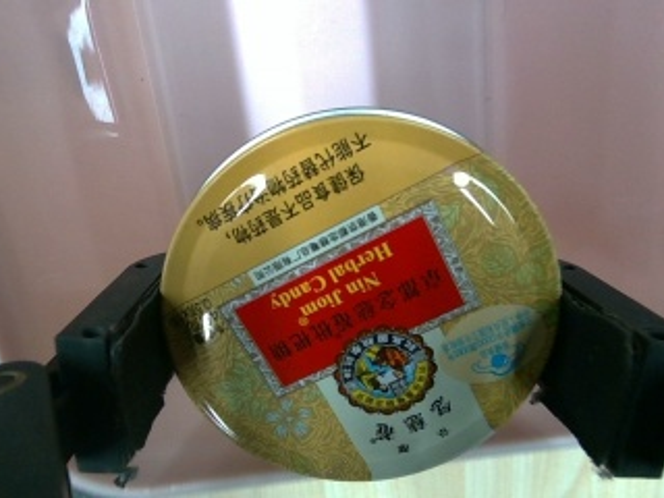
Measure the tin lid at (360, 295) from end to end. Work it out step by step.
Actual size ≈ 6.0 cm
Edges: (234, 440), (484, 155)
Size in pixels = √((484 - 234)² + (440 - 155)²) = 379 px
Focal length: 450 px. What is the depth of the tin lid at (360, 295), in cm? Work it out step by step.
Depth = focal length × actual size / size in pixels = 450 × 6.0 / 379 = 7.1 cm
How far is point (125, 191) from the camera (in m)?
0.207
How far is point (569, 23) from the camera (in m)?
0.187
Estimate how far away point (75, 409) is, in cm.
6.4
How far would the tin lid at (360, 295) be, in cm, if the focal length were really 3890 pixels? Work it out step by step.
Depth = focal length × actual size / size in pixels = 3890 × 6.0 / 379 = 61.6 cm
